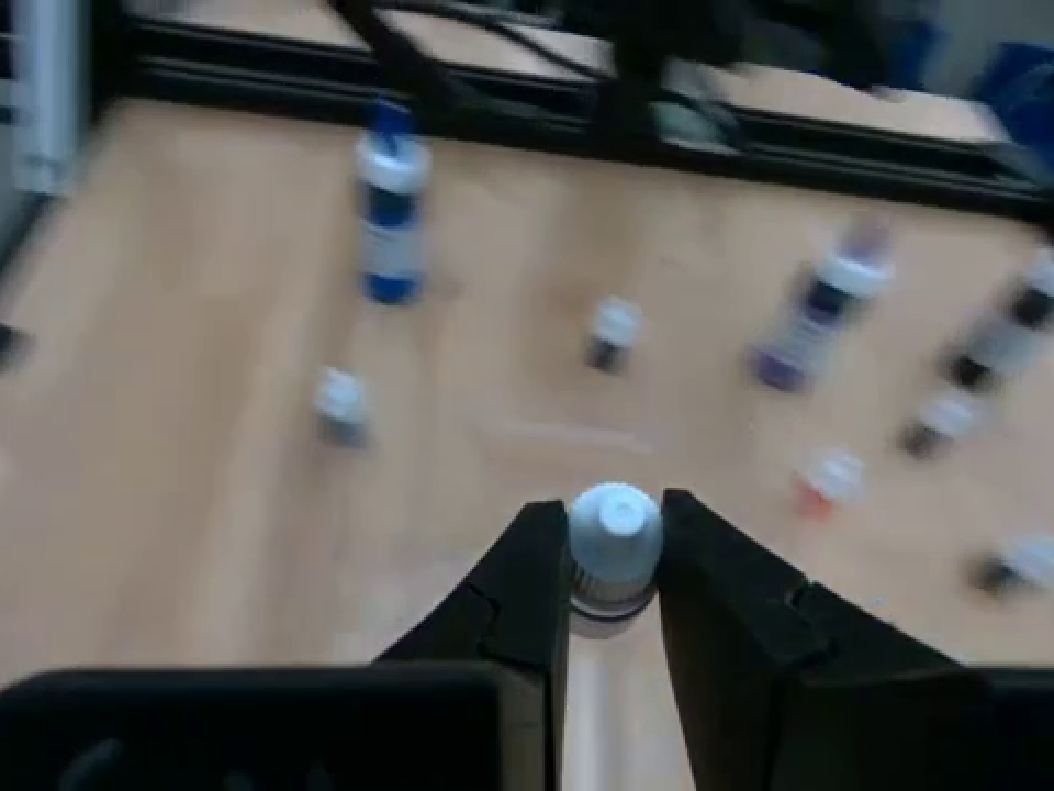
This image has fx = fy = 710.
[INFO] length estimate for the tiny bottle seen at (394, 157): 11.0 centimeters
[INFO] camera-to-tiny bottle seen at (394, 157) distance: 35.1 centimeters
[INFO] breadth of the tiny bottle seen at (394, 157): 2.9 centimeters
